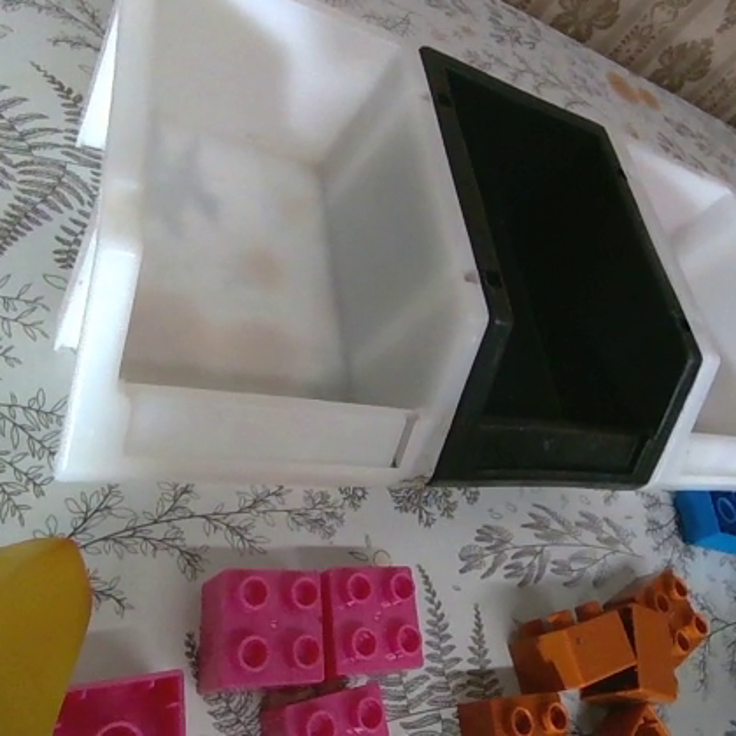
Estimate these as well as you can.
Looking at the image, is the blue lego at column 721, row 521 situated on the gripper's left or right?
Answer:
Looks like right.
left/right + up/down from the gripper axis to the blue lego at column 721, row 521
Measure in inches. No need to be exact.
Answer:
You'd move 6 inches to the right and 7 inches down.
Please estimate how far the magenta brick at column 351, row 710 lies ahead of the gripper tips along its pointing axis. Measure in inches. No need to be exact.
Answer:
About 2 inches.
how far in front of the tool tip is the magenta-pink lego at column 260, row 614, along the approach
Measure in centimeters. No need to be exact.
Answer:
About 7 centimeters along the axis.
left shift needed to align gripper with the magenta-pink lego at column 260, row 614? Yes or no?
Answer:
yes
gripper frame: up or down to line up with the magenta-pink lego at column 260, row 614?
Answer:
Move down.
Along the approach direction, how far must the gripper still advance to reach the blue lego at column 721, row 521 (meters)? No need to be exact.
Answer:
That'd be 0.19 meters.
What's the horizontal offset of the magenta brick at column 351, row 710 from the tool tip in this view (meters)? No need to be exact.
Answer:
It comes to 0.02 meters to the left.
